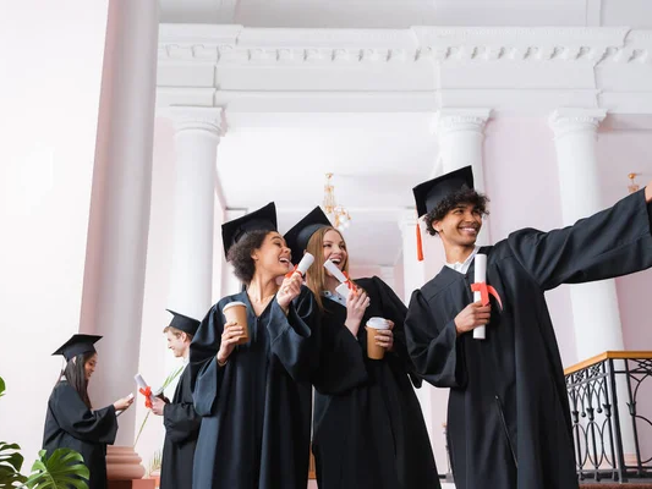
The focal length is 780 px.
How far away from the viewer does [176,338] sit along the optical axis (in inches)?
243

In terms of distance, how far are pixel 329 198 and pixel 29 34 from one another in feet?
30.2

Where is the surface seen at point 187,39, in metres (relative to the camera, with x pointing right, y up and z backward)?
(-1.79, 2.65, -10.11)

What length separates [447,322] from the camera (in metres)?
3.54

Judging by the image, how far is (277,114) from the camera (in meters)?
10.4

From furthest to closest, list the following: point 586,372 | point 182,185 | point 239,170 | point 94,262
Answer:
1. point 239,170
2. point 182,185
3. point 586,372
4. point 94,262

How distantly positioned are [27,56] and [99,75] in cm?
47

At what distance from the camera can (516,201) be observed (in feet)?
33.9

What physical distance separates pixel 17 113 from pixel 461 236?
2.84 meters

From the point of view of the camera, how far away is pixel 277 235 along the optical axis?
4022mm

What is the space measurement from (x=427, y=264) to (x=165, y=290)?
12.1ft

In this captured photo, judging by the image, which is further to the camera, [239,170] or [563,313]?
[239,170]

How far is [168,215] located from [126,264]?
6.15 meters

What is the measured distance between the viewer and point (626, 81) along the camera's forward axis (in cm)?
1039

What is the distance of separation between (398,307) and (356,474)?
899 mm

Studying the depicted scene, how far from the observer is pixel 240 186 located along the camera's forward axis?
44.3ft

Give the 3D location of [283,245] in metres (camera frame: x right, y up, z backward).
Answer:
(-0.22, 0.00, -3.97)

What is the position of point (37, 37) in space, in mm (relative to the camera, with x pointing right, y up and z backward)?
(-1775, 1275, -4811)

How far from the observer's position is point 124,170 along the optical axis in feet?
15.7

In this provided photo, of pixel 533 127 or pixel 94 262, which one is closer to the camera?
pixel 94 262

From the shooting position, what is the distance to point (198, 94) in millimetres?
10166

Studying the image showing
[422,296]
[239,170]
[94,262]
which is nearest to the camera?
[422,296]
